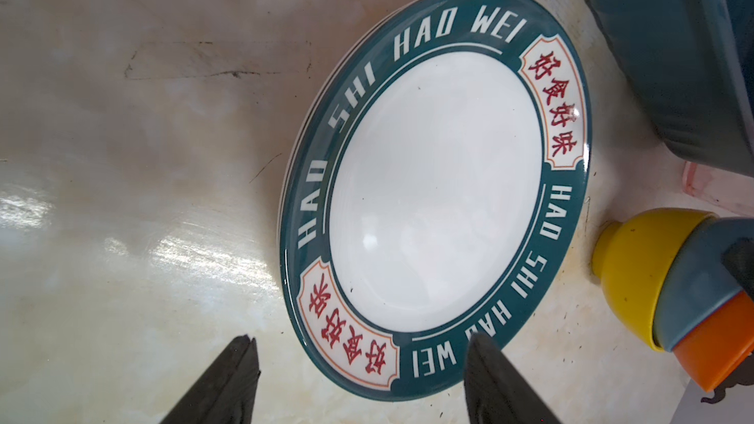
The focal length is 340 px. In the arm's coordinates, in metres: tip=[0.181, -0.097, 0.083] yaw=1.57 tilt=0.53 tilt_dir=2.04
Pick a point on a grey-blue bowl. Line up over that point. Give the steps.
Grey-blue bowl: at (701, 285)
Spot straight below the gripper: (296, 273)
Offset right in the picture ≈ 0.261 m
Offset up in the picture ≈ -0.057 m
Picture right, in the arm's axes = (cos(yaw), sin(yaw)) = (cos(1.57), sin(1.57)) = (0.001, 1.000)
Picture up, in the arm's axes = (-sin(yaw), cos(yaw)) = (-1.000, 0.001)
Move = offset right * picture right + offset up * picture up = 0.261 * (0.001, 1.000) + (-0.057) * (-1.000, 0.001) = (0.057, 0.261) m
Goal = tip + move = (0.181, -0.097) + (0.057, 0.261) = (0.238, 0.164) m
Distance to move = sqrt(0.057^2 + 0.261^2) = 0.267 m
Lined up already (within 0.02 m)? 0.267 >= 0.02, so no
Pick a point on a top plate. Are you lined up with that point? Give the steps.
Top plate: at (435, 184)
Spot straight below the gripper: (296, 273)
Offset right in the picture ≈ 0.086 m
Offset up in the picture ≈ 0.016 m
Picture right, in the arm's axes = (cos(yaw), sin(yaw)) = (cos(1.57), sin(1.57)) = (0.001, 1.000)
Picture up, in the arm's axes = (-sin(yaw), cos(yaw)) = (-1.000, 0.001)
Move = offset right * picture right + offset up * picture up = 0.086 * (0.001, 1.000) + 0.016 * (-1.000, 0.001) = (-0.016, 0.086) m
Goal = tip + move = (0.181, -0.097) + (-0.016, 0.086) = (0.165, -0.011) m
Distance to move = sqrt((-0.016)^2 + 0.086^2) = 0.087 m
Lined up (within 0.02 m)? 0.087 >= 0.02, so no
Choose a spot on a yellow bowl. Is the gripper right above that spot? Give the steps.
Yellow bowl: at (636, 248)
Spot straight below the gripper: (296, 273)
Offset right in the picture ≈ 0.273 m
Offset up in the picture ≈ -0.054 m, ignoring height (the point only appears above the landing spot because of the viewpoint)
Picture right, in the arm's axes = (cos(yaw), sin(yaw)) = (cos(1.57), sin(1.57)) = (0.001, 1.000)
Picture up, in the arm's axes = (-sin(yaw), cos(yaw)) = (-1.000, 0.001)
Move = offset right * picture right + offset up * picture up = 0.273 * (0.001, 1.000) + (-0.054) * (-1.000, 0.001) = (0.054, 0.273) m
Goal = tip + move = (0.181, -0.097) + (0.054, 0.273) = (0.235, 0.176) m
Distance to move = sqrt(0.054^2 + 0.273^2) = 0.278 m
Lined up (within 0.02 m)? 0.278 >= 0.02, so no
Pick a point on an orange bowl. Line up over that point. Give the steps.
Orange bowl: at (725, 338)
Spot straight below the gripper: (296, 273)
Offset right in the picture ≈ 0.256 m
Offset up in the picture ≈ -0.081 m
Picture right, in the arm's axes = (cos(yaw), sin(yaw)) = (cos(1.57), sin(1.57)) = (0.001, 1.000)
Picture up, in the arm's axes = (-sin(yaw), cos(yaw)) = (-1.000, 0.001)
Move = offset right * picture right + offset up * picture up = 0.256 * (0.001, 1.000) + (-0.081) * (-1.000, 0.001) = (0.081, 0.256) m
Goal = tip + move = (0.181, -0.097) + (0.081, 0.256) = (0.262, 0.159) m
Distance to move = sqrt(0.081^2 + 0.256^2) = 0.269 m
Lined up already (within 0.02 m)? 0.269 >= 0.02, so no
